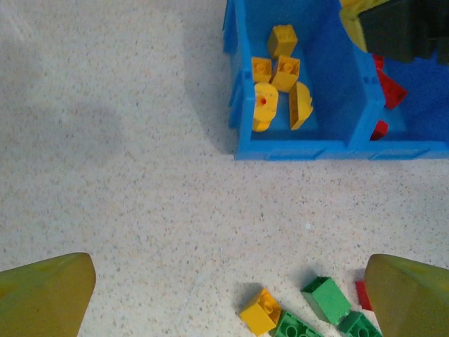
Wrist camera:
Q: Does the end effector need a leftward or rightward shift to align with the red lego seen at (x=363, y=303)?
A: The red lego seen at (x=363, y=303)? right.
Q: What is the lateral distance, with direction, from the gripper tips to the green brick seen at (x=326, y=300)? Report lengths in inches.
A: 4.4 inches to the right or so.
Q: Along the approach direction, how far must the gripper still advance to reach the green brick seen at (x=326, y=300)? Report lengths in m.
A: About 0.138 metres along the axis.
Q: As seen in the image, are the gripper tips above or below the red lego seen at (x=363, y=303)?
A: In the image, the gripper tips are above the red lego seen at (x=363, y=303).
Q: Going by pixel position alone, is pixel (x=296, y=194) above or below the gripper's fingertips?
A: Pixel (x=296, y=194) appears above the gripper's fingertips in the frame.
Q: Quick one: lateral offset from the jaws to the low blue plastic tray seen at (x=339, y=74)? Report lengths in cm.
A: About 14.5 centimetres to the right, I think.
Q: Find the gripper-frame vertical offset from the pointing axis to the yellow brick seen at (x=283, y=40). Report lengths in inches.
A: Go 2.3 inches up.
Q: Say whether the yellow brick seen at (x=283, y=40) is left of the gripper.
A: no
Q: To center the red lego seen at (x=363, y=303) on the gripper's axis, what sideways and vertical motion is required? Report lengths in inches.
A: You'd move 6.5 inches to the right and 8.8 inches down.
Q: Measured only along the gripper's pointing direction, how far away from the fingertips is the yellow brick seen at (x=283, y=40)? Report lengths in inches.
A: Looks like 15.4 inches.
